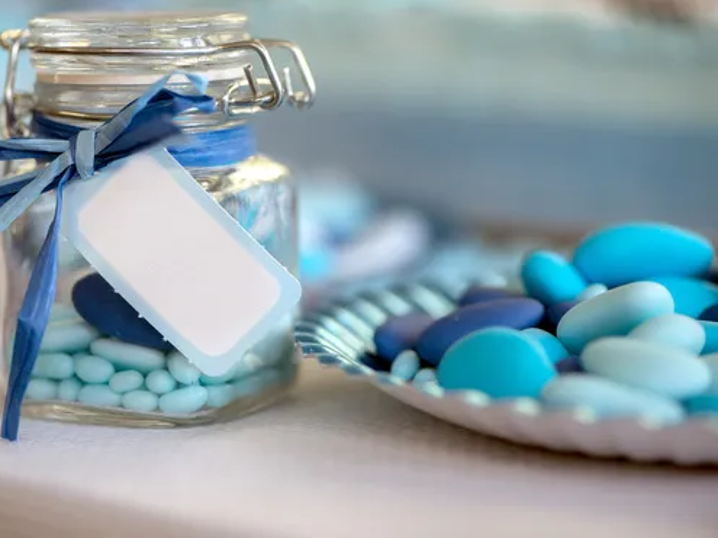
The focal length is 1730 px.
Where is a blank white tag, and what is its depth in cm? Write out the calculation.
Position in the image: (179, 258)
Opposite edges: (86, 180), (263, 334)
Span in the image = √((263 − 86)² + (334 − 180)²) = 235 px
True span ≈ 4.6 cm
Depth = focal length × true span ÷ span in the image = 1730 × 4.6 ÷ 235 = 33.9 cm
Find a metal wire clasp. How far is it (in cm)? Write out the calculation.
Position in the image: (228, 102)
Opposite edges: (5, 76), (312, 76)
Span in the image = 312 − 5 = 307 px
True span ≈ 6.3 cm
Depth = focal length × true span ÷ span in the image = 1730 × 6.3 ÷ 307 = 35.5 cm
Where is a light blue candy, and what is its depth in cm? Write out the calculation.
Position in the image: (609, 399)
Opposite edges: (543, 389), (683, 412)
Span in the image = √((683 − 543)² + (412 − 389)²) = 142 px
True span ≈ 2.6 cm
Depth = focal length × true span ÷ span in the image = 1730 × 2.6 ÷ 142 = 31.7 cm
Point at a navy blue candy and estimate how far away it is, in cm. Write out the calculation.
Position in the image: (476, 322)
Opposite edges: (417, 347), (538, 302)
Span in the image = √((538 − 417)² + (347 − 302)²) = 129 px
True span ≈ 2.6 cm
Depth = focal length × true span ÷ span in the image = 1730 × 2.6 ÷ 129 = 34.9 cm
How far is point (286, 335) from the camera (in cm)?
36.9
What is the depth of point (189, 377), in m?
0.347
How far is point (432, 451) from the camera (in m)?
0.336
